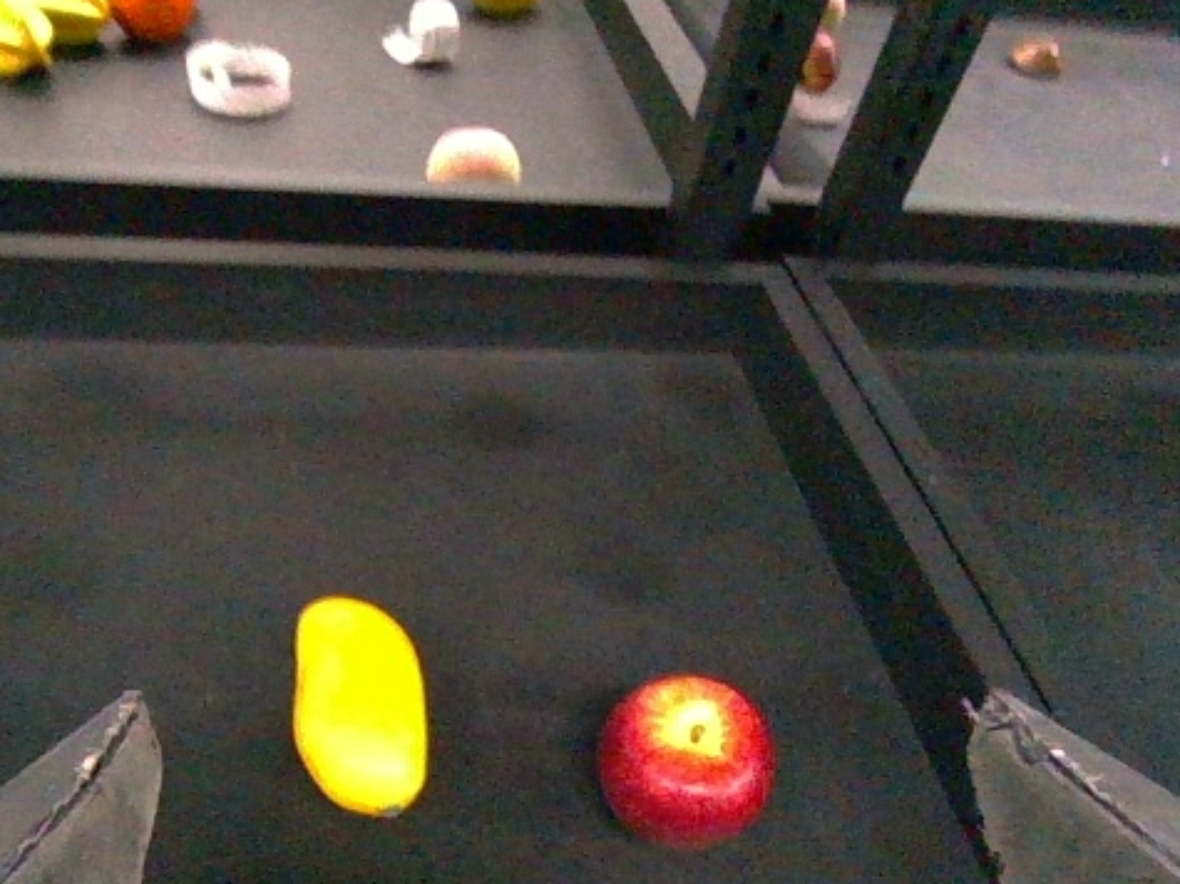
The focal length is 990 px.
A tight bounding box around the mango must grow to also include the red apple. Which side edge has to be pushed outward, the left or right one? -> right
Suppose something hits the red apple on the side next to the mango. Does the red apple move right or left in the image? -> right
